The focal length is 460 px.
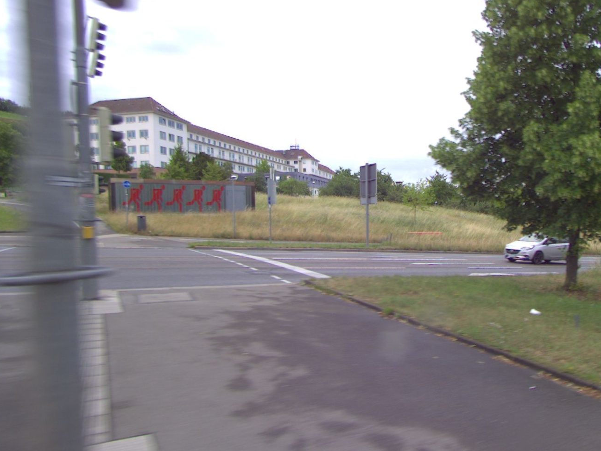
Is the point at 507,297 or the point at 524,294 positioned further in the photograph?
the point at 524,294

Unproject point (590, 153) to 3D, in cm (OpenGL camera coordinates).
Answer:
(491, 119, -726)

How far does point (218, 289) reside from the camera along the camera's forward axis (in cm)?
875

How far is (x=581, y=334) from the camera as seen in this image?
5.56 metres

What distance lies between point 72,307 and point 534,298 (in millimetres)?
7331

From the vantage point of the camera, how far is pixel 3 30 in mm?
1757

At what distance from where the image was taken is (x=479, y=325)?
19.2 ft

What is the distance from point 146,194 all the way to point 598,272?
3614cm

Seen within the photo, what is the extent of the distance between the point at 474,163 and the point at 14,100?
30.0ft

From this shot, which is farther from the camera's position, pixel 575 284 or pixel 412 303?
pixel 575 284

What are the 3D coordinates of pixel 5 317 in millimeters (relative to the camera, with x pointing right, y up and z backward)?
(-3708, -1130, -6252)

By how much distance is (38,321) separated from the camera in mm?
6040

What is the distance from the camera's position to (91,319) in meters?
6.17

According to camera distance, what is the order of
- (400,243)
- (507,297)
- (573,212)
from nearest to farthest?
(507,297)
(573,212)
(400,243)

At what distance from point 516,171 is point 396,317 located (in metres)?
4.97

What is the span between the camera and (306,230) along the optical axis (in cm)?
3330

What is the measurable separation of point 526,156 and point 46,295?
8.80 meters

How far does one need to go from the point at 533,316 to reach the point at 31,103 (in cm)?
685

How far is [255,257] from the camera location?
15.8m

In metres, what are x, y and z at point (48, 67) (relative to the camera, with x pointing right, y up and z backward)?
(-0.90, 0.55, -1.80)

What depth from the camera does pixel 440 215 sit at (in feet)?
153

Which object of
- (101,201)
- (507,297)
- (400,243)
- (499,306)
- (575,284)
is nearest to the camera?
(499,306)
